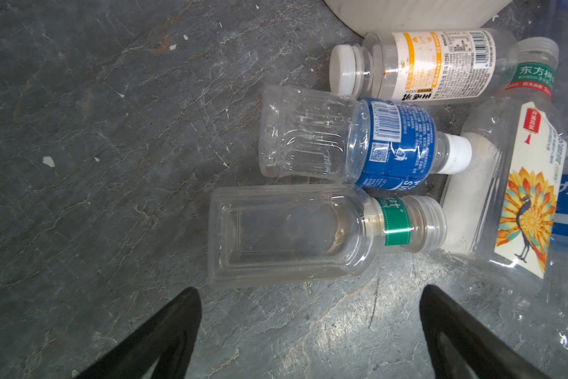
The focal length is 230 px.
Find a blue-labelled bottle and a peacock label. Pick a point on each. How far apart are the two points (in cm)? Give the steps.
Blue-labelled bottle: pixel (370, 143), depth: about 14.7 cm
Peacock label: pixel (539, 146), depth: about 16.1 cm
Gap in the image plane: about 12.5 cm
Depth gap = 16.1 - 14.7 = 1.4 cm
Straight-line distance = sqrt(gap in the image plane^2 + depth gap^2) = sqrt(12.5^2 + 1.4^2) = 12.6 cm
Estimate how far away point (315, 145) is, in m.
0.15
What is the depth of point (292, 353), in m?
0.18
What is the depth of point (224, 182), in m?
0.19
